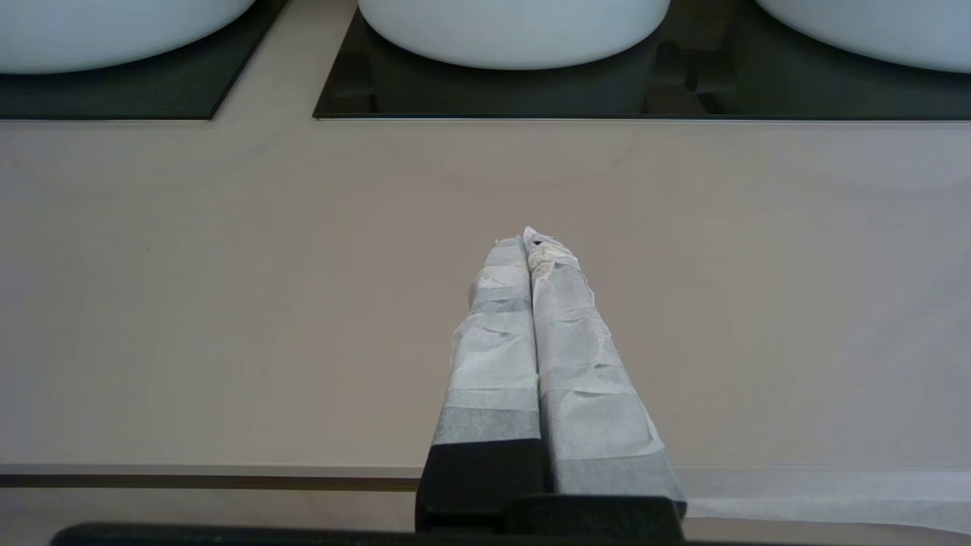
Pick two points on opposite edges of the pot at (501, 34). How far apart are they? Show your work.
Physical size ≈ 22.7 cm
Edge pixels: (381, 34), (648, 34)
Size in pixels = 648 - 381 = 267 px
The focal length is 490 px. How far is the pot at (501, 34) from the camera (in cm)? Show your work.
Depth = focal length × physical size / size in pixels = 490 × 22.7 / 267 = 41.7 cm
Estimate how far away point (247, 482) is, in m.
0.206
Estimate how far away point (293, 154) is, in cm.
33.9
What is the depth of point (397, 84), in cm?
38.9
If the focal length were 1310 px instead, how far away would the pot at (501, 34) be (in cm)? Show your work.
Depth = focal length × physical size / size in pixels = 1310 × 22.7 / 267 = 111.4 cm
